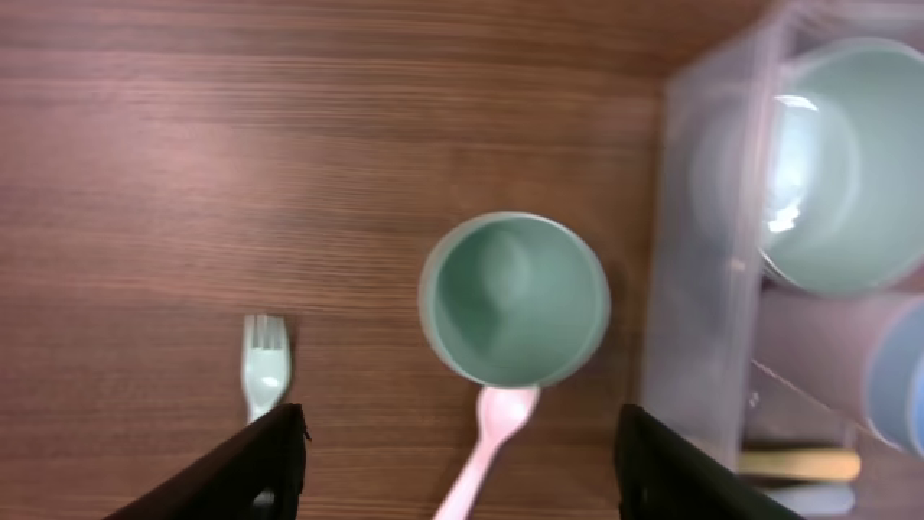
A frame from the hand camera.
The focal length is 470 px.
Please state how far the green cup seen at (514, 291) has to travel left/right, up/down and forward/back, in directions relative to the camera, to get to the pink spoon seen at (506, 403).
4 mm left, then 70 mm down, then 13 mm forward
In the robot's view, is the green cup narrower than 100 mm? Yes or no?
yes
